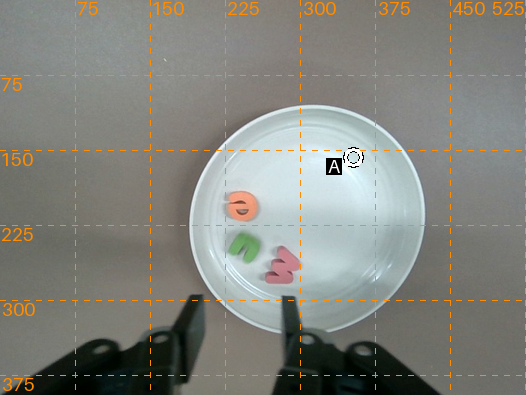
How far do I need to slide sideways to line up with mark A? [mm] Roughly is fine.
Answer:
88 right
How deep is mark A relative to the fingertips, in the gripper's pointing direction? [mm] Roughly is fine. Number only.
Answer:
117
